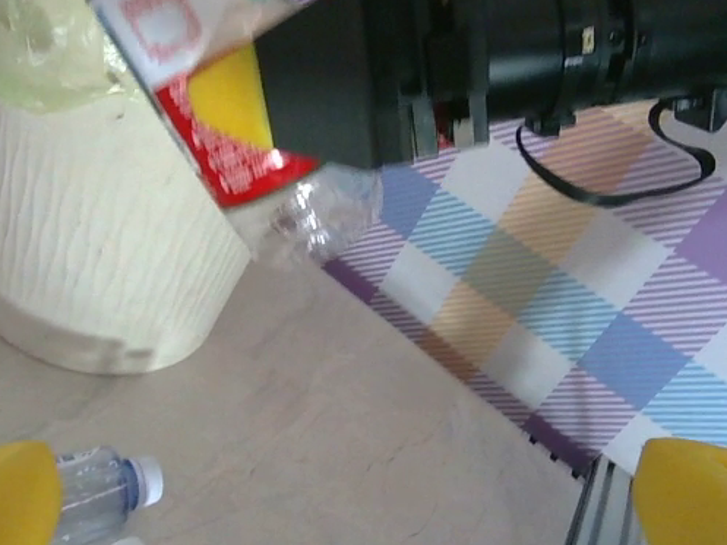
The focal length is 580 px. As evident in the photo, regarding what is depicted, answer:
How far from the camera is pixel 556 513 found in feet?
1.96

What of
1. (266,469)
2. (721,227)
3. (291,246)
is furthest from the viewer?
(721,227)

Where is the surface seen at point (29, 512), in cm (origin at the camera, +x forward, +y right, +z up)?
(8.5, -5.0, -3.6)

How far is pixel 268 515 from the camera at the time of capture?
0.44 metres

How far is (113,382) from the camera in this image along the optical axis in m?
0.47

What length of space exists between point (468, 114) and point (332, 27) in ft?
0.17

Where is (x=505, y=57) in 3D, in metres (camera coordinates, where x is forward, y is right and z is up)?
(0.199, 0.049, 0.075)

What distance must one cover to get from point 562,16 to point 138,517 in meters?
0.39

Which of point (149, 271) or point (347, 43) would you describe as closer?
point (347, 43)

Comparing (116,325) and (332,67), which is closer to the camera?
(332,67)

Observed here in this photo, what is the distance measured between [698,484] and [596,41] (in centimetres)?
16.6

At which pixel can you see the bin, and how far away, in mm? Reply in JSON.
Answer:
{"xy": [87, 268], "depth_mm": 386}

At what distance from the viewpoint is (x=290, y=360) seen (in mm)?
592

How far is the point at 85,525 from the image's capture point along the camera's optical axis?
0.35m

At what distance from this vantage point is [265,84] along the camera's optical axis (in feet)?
0.58

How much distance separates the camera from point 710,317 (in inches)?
24.84

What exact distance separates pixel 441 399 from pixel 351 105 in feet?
1.74

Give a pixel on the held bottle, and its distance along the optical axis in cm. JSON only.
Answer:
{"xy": [186, 16], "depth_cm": 18.9}

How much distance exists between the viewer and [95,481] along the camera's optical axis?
1.138 ft
